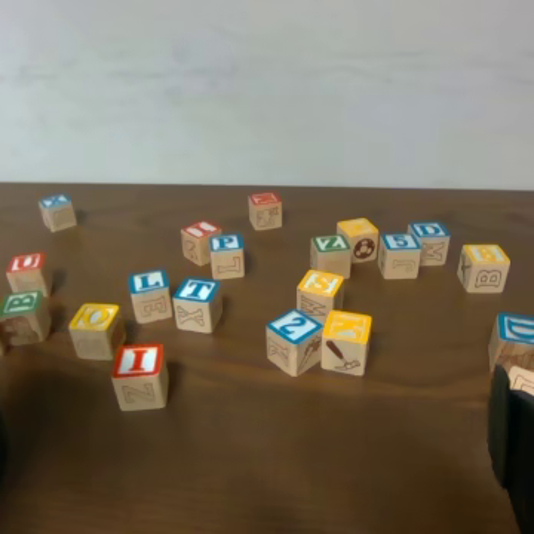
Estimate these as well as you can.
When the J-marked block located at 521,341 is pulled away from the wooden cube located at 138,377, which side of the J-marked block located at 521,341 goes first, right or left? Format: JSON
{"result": "right"}

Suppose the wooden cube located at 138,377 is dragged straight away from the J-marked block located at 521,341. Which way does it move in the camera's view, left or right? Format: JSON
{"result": "left"}

